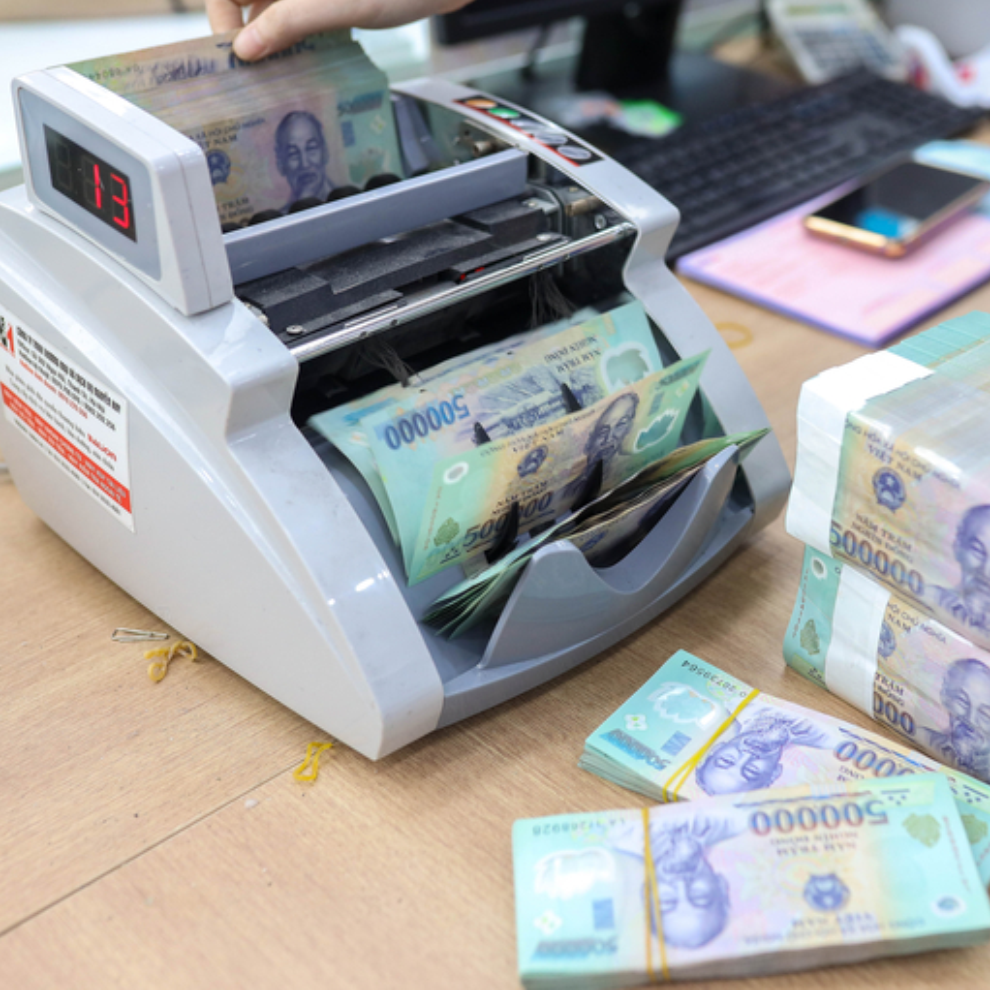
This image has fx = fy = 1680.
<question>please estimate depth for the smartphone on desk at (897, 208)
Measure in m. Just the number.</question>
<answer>1.048</answer>
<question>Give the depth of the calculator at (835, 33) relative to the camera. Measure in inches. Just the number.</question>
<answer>51.1</answer>
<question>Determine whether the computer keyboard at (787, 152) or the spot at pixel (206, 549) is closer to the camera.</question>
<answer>spot at pixel (206, 549)</answer>
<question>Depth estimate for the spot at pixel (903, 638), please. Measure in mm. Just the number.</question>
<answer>674</answer>
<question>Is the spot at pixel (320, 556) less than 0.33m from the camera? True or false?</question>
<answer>False.</answer>
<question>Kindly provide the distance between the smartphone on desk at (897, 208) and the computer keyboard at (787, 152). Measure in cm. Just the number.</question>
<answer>11.0</answer>
